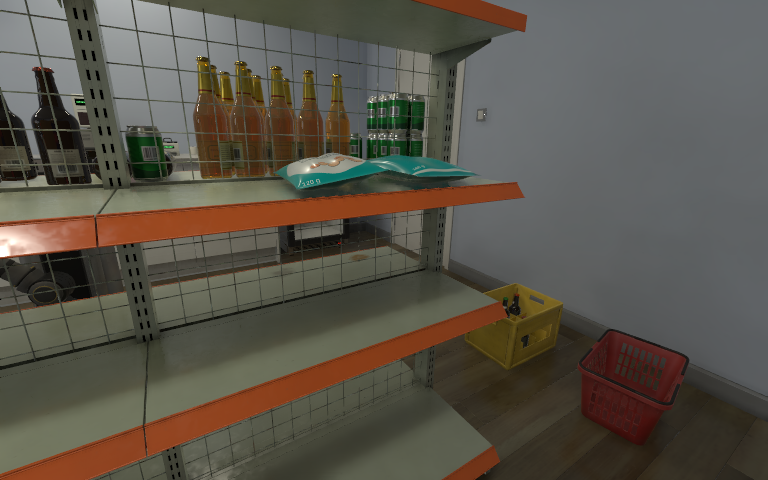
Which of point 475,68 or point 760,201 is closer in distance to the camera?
point 760,201

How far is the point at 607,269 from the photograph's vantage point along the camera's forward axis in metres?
1.835

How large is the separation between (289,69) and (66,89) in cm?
165.8

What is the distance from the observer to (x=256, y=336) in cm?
80.1

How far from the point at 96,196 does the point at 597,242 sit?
2.100 m

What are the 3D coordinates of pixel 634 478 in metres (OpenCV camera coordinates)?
(0.841, 0.801, 1.140)

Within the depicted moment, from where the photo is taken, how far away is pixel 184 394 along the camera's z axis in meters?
0.619

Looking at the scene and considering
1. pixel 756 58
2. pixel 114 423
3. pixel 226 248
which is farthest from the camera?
pixel 226 248

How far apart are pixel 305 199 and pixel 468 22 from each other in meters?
0.554

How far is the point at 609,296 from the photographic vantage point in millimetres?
1846

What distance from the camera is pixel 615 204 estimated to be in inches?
69.23

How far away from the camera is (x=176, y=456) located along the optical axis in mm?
956

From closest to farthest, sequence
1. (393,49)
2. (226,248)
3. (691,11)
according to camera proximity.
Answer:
1. (691,11)
2. (226,248)
3. (393,49)

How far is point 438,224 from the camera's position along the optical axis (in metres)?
1.165

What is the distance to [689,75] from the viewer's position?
4.753 ft

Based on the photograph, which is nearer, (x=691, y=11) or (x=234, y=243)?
(x=691, y=11)

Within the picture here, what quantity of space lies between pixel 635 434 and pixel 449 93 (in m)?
1.448

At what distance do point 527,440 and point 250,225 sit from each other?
131.0cm

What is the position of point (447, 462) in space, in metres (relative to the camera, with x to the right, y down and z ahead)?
(0.196, 0.685, 1.045)

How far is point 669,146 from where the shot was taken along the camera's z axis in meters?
1.539

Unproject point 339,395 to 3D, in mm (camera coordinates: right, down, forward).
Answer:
(-171, 598, 1305)

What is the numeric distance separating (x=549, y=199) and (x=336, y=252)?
194.8 centimetres

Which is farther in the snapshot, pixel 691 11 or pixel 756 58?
pixel 691 11
